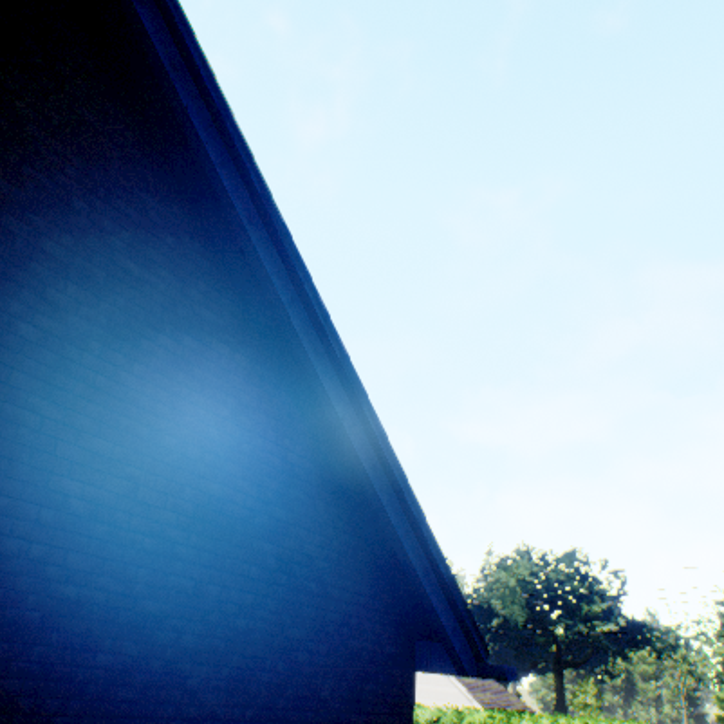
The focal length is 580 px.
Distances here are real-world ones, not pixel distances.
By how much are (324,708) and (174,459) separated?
2251mm

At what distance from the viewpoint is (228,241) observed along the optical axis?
14.3 ft

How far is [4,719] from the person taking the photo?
2393 mm

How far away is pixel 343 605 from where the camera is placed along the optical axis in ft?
15.1

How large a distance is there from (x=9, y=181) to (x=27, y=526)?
76.9 inches

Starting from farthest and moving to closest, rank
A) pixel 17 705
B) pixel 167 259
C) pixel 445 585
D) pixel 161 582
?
pixel 445 585 > pixel 167 259 > pixel 161 582 > pixel 17 705

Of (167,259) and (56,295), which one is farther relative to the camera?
(167,259)

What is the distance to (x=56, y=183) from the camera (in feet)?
11.4

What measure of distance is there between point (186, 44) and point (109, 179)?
3.27 ft

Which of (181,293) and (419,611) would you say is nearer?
(181,293)

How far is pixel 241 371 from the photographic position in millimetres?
4334

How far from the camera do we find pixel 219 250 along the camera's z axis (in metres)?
4.42

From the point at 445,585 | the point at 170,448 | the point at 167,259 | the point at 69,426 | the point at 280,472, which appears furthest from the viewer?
the point at 445,585

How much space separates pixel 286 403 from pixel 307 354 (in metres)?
0.63

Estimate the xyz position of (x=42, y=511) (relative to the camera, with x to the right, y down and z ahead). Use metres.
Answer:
(-1.70, 0.79, 2.82)

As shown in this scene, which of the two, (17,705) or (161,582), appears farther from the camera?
(161,582)

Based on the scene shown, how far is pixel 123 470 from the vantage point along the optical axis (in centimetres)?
328

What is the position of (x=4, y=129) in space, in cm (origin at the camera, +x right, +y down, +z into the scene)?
(-207, -134, 327)

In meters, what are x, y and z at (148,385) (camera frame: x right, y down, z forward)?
(-1.39, 0.16, 3.61)

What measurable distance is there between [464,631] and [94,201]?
4480 mm

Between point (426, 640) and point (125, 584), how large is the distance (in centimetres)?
319

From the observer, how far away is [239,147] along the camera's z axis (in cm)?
404

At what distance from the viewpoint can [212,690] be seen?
3.36 metres
